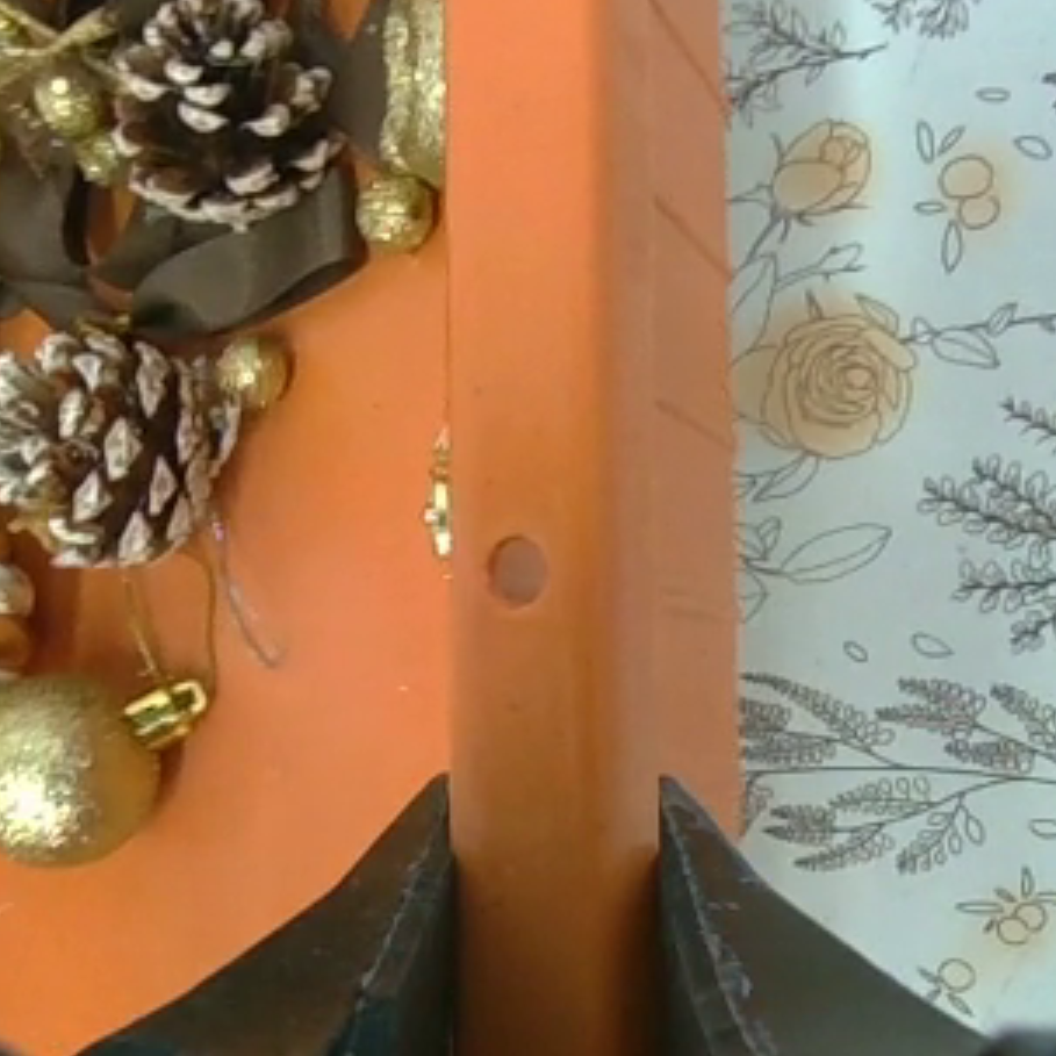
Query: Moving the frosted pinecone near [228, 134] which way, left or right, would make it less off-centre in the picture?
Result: right
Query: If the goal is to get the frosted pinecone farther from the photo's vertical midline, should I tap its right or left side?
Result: right
